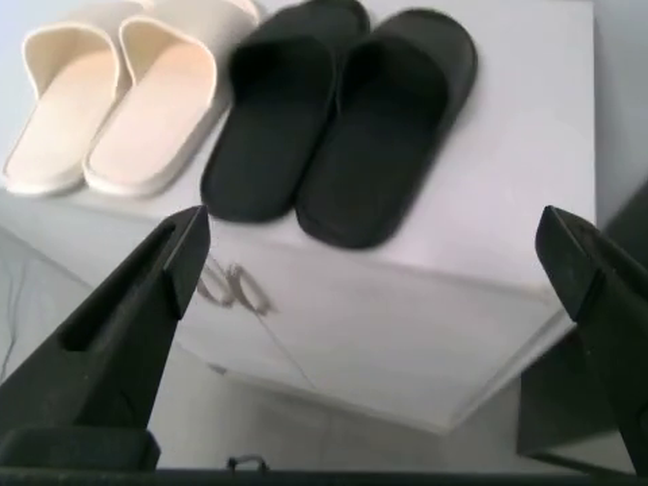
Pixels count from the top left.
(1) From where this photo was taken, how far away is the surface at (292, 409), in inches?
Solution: Estimated at 42.6 inches.
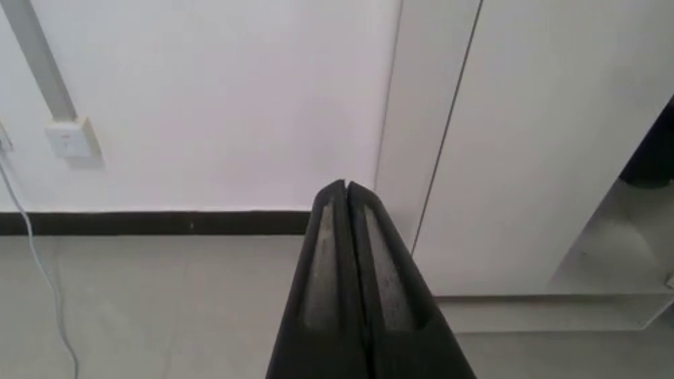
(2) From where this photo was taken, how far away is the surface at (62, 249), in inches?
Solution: Estimated at 38.0 inches.
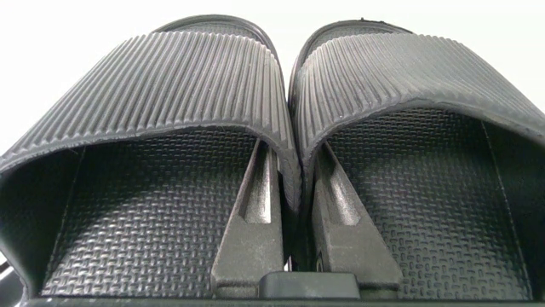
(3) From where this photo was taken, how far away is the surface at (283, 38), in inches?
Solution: Estimated at 15.2 inches.
